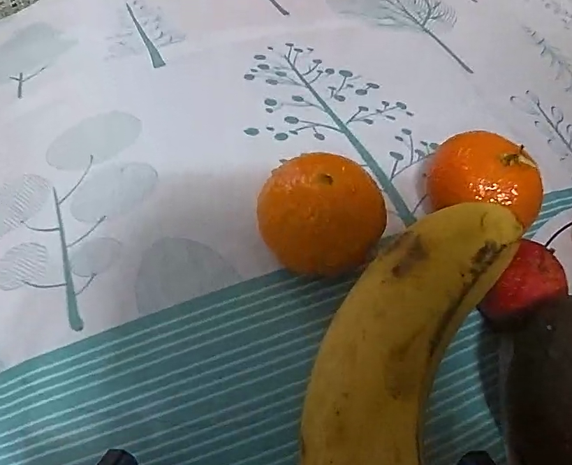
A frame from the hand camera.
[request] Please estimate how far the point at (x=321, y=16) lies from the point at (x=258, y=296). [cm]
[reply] 19 cm
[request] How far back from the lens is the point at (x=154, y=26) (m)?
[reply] 0.23 m
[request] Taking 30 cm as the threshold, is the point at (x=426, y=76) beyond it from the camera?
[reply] nope
